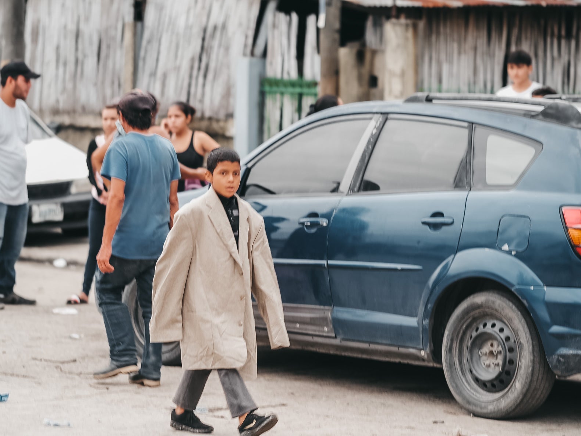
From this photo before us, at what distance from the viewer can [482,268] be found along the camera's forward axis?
10971mm

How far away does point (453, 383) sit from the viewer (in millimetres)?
11487

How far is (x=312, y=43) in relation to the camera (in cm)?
2591

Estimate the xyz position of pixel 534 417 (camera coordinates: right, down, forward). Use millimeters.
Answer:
(1297, 1058, 11433)

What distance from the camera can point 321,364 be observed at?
573 inches

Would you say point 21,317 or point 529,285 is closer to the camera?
point 529,285

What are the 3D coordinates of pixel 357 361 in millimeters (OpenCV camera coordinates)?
(461, 990, 14806)

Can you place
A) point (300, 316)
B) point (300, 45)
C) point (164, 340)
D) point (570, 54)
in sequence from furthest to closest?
point (300, 45) → point (570, 54) → point (300, 316) → point (164, 340)

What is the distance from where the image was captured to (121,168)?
12.8 meters

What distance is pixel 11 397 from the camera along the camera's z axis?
12.0m

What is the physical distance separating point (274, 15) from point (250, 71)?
79 centimetres

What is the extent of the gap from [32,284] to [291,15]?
705 cm

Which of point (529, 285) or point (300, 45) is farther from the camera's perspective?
point (300, 45)

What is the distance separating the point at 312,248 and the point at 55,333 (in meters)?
4.04

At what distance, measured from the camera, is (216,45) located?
28435 mm

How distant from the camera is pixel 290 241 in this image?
12.8 meters

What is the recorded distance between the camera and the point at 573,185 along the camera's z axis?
35.2ft

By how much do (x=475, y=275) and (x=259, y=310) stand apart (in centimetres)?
125

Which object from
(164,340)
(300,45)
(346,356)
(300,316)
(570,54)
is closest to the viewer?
(164,340)

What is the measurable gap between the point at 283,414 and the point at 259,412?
0.56 ft

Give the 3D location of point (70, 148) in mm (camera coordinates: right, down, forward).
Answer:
(-2605, -823, 25478)

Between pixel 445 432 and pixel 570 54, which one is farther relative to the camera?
pixel 570 54

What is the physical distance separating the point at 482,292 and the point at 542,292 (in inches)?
28.1
